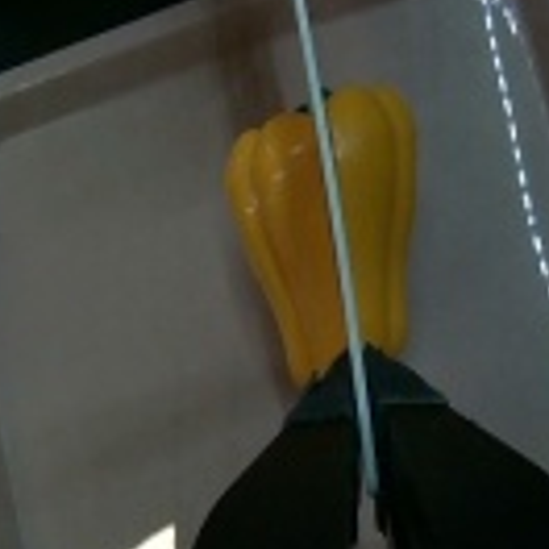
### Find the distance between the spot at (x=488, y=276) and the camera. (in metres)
The spot at (x=488, y=276) sits about 0.205 metres away.

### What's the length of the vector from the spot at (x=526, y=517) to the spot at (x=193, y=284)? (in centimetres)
Close to 16.3 centimetres.

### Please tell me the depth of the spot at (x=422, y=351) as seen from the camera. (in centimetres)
Roughly 20.6 centimetres from the viewpoint.

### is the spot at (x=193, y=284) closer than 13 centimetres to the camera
no

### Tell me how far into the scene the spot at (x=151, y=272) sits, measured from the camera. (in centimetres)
The camera is 23.4 centimetres from the spot at (x=151, y=272).

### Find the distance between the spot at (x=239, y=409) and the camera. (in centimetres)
Estimated at 21.8 centimetres.

